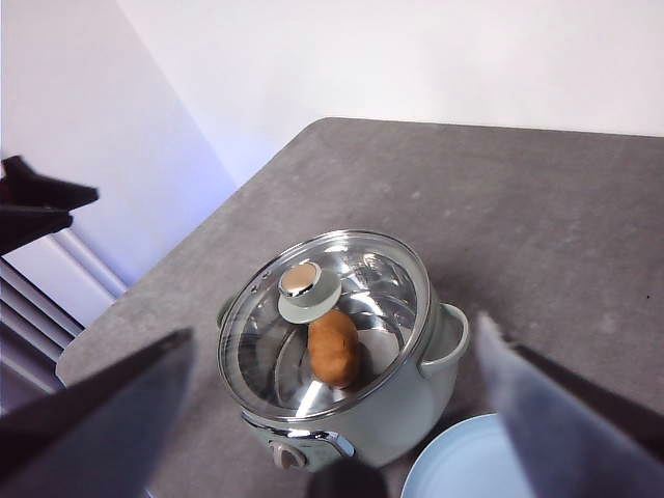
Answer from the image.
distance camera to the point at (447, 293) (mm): 626
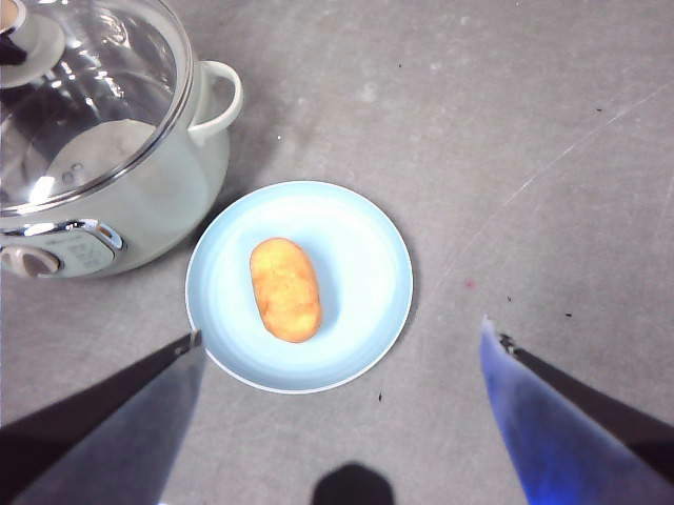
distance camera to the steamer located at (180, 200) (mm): 395
